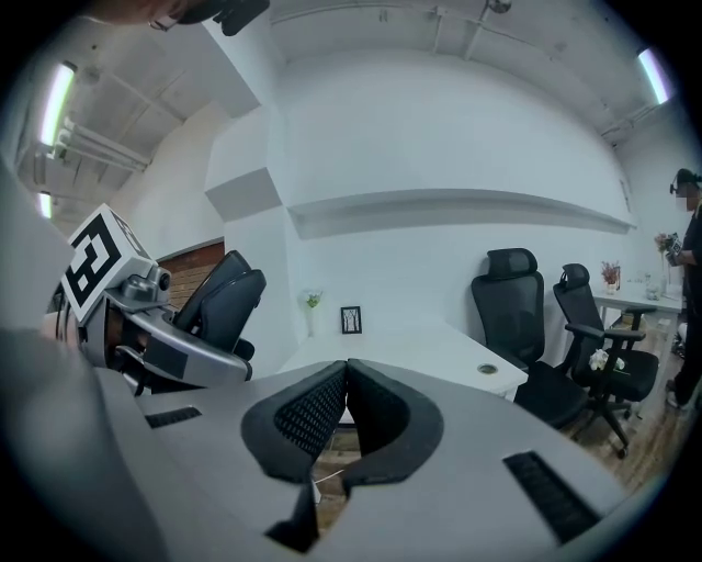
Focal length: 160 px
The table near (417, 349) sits 24.7 in from the camera.
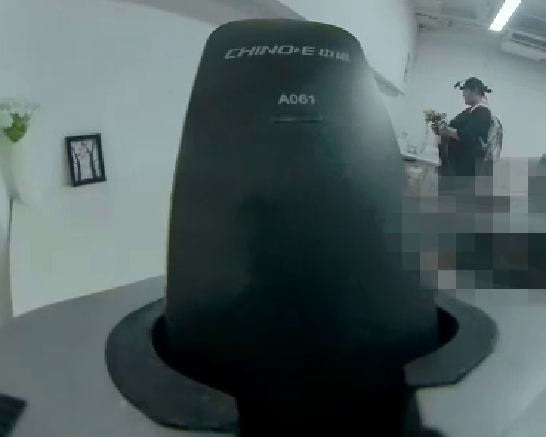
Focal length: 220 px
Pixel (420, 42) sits 114.6 in from the camera.
